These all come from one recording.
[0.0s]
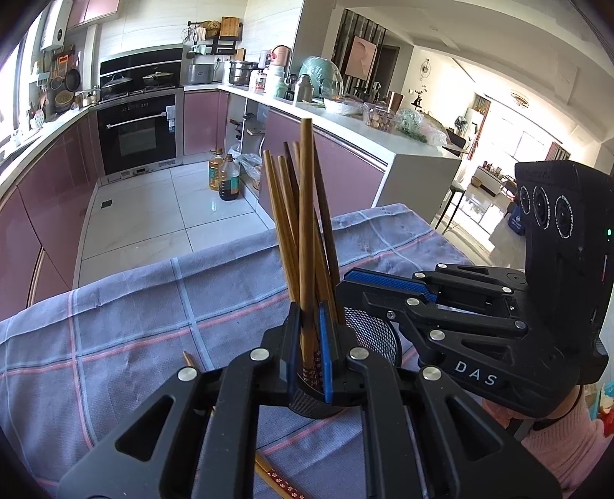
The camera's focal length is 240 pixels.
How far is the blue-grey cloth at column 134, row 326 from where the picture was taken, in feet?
0.7
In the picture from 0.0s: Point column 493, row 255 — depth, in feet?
7.3
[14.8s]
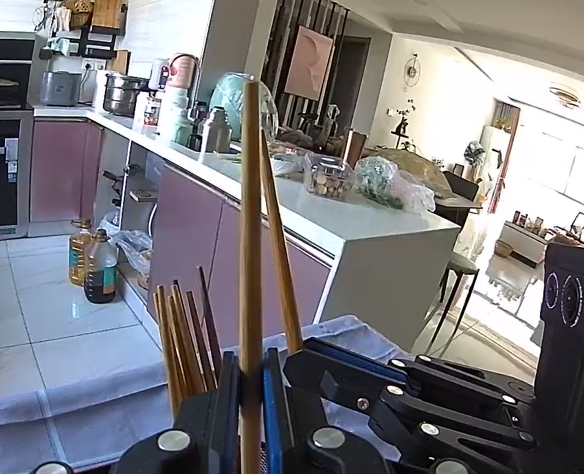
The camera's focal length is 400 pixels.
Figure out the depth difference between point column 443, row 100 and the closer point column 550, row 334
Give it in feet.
16.7
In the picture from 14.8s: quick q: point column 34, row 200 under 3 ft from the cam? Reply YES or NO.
NO
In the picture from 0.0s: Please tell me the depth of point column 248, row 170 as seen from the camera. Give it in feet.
5.0
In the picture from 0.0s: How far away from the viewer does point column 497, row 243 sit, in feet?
8.1
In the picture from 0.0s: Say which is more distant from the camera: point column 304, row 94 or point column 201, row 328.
point column 304, row 94
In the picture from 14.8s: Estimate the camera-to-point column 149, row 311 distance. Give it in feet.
5.1
